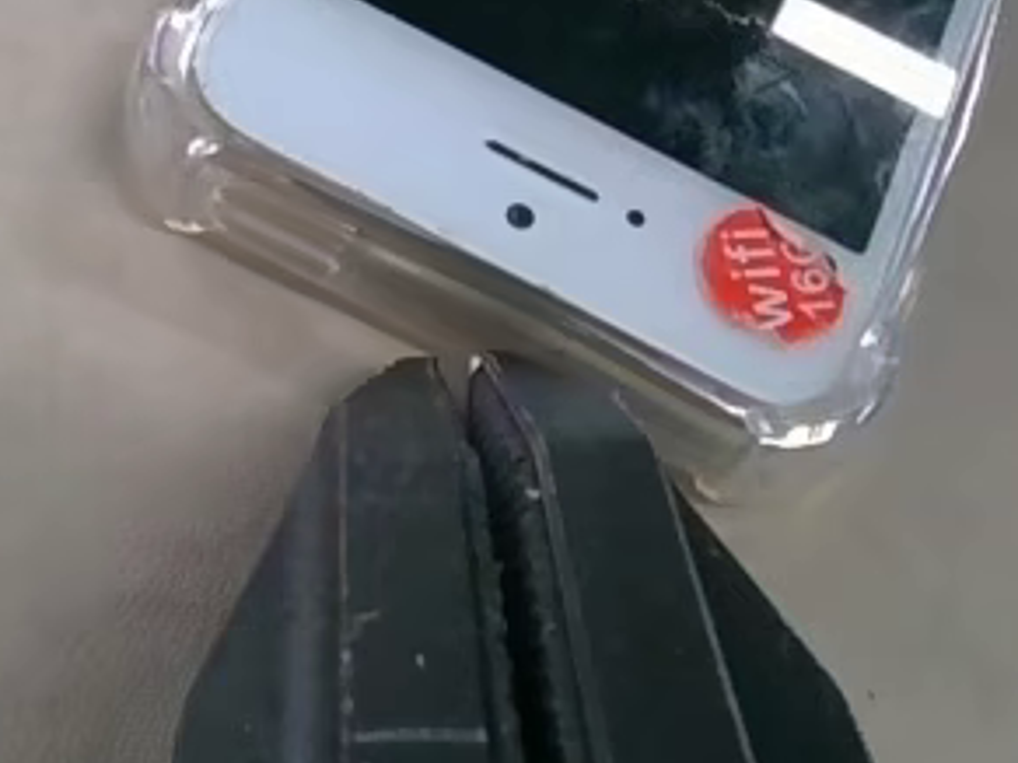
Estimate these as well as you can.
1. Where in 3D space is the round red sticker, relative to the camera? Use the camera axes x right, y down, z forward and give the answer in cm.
3.3, -0.6, 10.7
